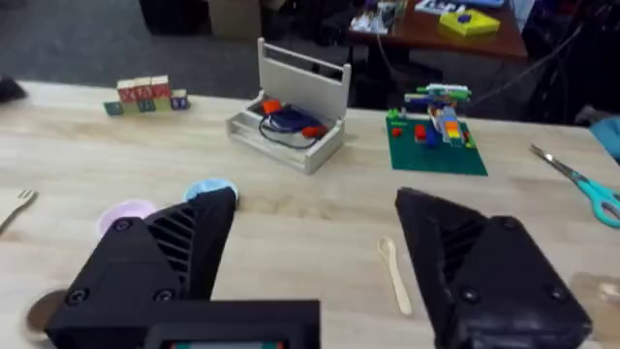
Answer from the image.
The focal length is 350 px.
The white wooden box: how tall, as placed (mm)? 111 mm
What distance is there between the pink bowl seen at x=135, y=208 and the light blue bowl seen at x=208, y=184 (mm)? 107 mm
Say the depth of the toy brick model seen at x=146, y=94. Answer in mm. 684 mm
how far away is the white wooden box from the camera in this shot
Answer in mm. 612 mm
